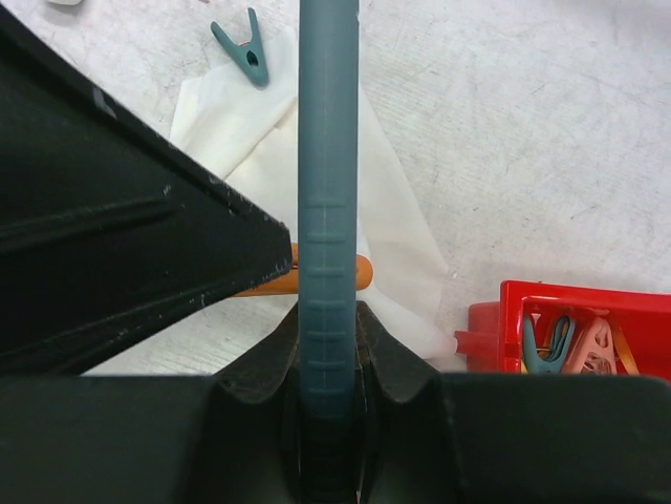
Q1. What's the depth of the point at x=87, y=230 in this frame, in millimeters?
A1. Somewhere near 76 mm.

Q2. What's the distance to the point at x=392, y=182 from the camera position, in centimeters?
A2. That's 29.6 cm.

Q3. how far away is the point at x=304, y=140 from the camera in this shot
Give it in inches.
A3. I'd say 2.7 in.

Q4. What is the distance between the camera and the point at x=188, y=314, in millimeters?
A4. Around 91 mm.

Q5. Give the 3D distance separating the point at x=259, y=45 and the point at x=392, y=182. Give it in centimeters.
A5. Estimated: 13.9 cm.

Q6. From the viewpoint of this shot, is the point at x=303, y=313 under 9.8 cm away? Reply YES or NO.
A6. YES

